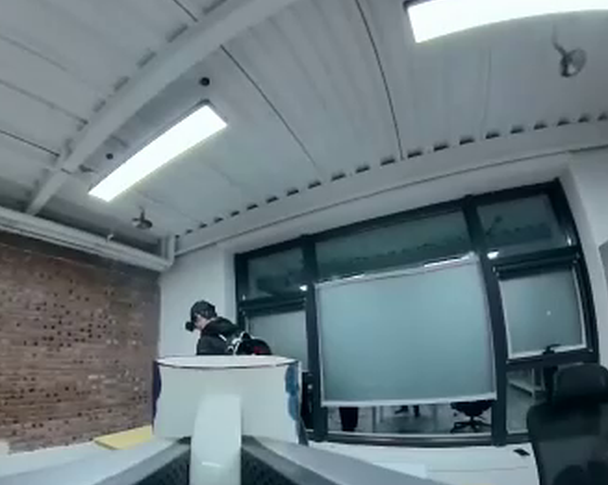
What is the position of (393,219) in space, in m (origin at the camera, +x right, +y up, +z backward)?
(0.935, 0.249, -3.033)

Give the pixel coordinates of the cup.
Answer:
(225, 393)

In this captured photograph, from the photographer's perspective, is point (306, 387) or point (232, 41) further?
point (306, 387)

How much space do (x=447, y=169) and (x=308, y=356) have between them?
222.0 cm

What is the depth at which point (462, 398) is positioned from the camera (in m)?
2.269

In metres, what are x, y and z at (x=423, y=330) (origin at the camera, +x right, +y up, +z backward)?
(1.159, -0.783, -2.604)

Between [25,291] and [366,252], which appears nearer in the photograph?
[25,291]

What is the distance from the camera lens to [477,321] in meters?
2.463

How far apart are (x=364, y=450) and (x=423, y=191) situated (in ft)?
8.020

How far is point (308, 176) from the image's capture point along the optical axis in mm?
2764

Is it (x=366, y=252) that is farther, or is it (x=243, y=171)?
(x=366, y=252)

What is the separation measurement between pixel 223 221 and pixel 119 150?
152.8 centimetres

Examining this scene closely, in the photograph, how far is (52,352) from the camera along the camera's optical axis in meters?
1.832

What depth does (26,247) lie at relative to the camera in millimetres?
1893

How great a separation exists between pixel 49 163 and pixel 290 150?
2.005 meters

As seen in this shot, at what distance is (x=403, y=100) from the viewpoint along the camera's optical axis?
2027 mm

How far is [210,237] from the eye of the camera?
10.711 ft

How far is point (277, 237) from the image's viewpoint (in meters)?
3.255
